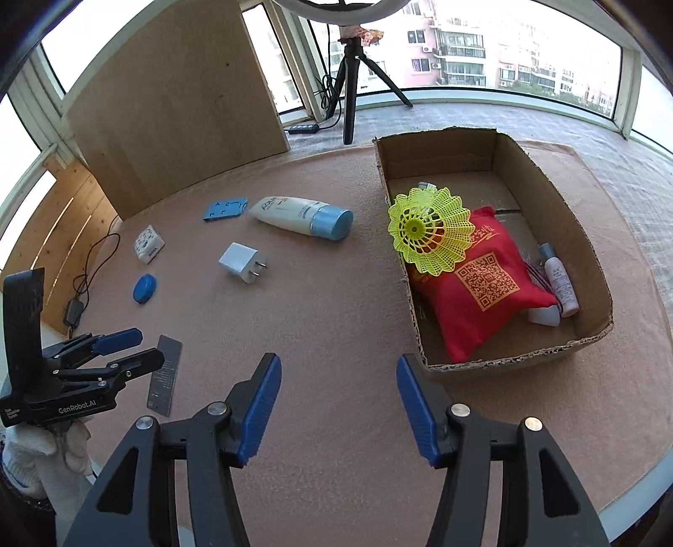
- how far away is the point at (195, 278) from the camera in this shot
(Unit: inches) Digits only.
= 12.4
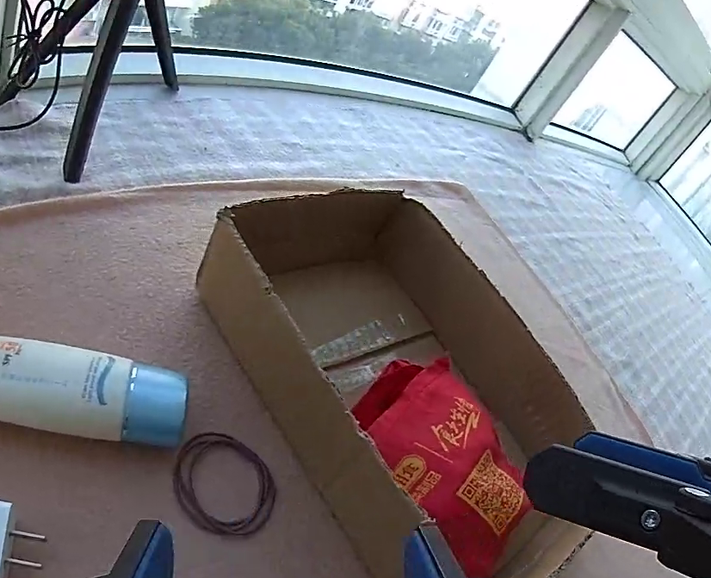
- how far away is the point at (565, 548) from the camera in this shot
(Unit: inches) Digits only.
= 9.9
